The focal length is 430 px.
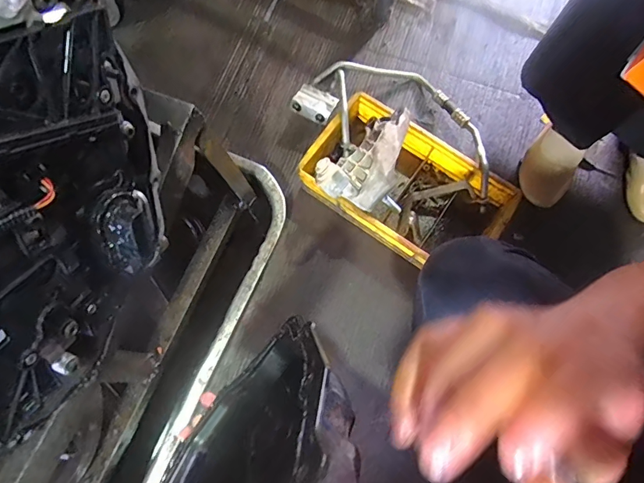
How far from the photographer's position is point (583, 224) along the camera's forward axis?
2.591 feet

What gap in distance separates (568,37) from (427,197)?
12.61 inches

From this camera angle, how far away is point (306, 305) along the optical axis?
781mm

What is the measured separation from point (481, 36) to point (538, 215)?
1.313 ft

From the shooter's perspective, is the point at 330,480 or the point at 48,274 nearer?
the point at 330,480

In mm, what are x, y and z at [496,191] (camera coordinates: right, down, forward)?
(313, -89, 760)

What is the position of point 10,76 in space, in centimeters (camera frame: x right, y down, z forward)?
(-16.0, -8.5, 22.2)

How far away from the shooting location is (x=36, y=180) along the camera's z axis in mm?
247

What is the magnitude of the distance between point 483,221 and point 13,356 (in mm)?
799

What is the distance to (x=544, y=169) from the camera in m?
0.794

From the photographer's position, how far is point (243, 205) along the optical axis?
0.669 m

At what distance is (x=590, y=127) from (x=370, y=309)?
19.79 inches

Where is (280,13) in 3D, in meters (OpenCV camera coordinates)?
(-0.091, -0.507, 0.945)

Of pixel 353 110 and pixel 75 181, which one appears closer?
pixel 75 181

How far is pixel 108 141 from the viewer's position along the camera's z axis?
0.308 m

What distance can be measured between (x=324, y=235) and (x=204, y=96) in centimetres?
39.3

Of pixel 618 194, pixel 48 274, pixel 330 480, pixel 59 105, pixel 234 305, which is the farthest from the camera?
pixel 618 194

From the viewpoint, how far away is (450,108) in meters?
0.812

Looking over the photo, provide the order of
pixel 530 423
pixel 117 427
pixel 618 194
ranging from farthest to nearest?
pixel 618 194
pixel 117 427
pixel 530 423

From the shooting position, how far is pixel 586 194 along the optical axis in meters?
0.795

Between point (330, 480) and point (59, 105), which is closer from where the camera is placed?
point (330, 480)

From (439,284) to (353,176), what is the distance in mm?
341

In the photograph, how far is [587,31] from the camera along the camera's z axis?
24.01 inches
